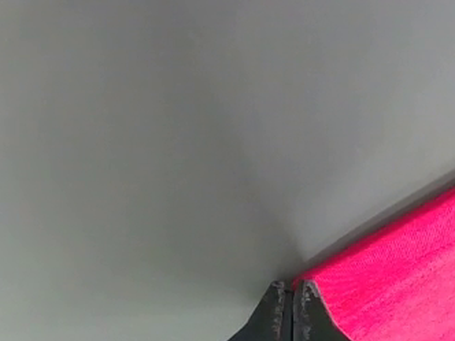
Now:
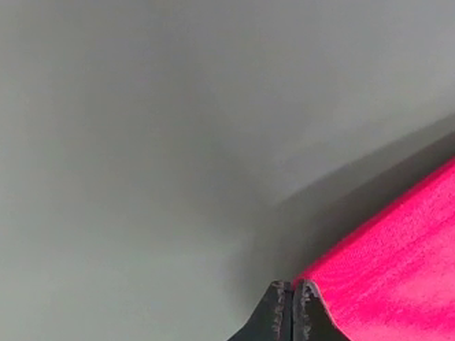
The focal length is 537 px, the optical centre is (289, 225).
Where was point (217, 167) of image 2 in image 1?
[208, 204]
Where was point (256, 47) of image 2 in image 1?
[256, 70]
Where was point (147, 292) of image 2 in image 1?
[129, 337]
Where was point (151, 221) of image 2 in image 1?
[133, 262]
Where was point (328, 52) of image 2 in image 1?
[338, 76]
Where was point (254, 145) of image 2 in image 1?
[251, 180]
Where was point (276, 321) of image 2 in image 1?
on the gripper
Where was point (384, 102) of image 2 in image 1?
[399, 131]
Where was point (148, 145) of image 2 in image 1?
[130, 181]
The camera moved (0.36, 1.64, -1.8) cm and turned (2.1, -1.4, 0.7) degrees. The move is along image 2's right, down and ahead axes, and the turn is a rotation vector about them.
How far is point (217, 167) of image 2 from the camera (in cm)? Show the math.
Same point in image 1: (208, 204)
Lens distortion: small
Without the rotation = (208, 204) rotated by (-2.1, 1.4, -0.7) degrees = (221, 225)
Disparity in y = 225 - 167 = 58 px
Pixels from centre = 225 - 225 = 0 px
Depth = (focal length * move down - pixels from centre * move ahead) / disparity = (537 * 1.64 - 0 * (-1.8)) / 58 = (880.68 - 0) / 58 = 880.68 / 58 = 15.2 cm
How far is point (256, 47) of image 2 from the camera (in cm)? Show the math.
Same point in image 1: (256, 70)
Lens distortion: small
Without the rotation = (256, 70) rotated by (-2.1, 1.4, -0.7) degrees = (268, 92)
Disparity in y = 92 - 47 = 45 px
Pixels from centre = 92 - 225 = -133 px
Depth = (focal length * move down - pixels from centre * move ahead) / disparity = (537 * 1.64 - (-133) * (-1.8)) / 45 = (880.68 - 239.4) / 45 = 641.28 / 45 = 14.3 cm
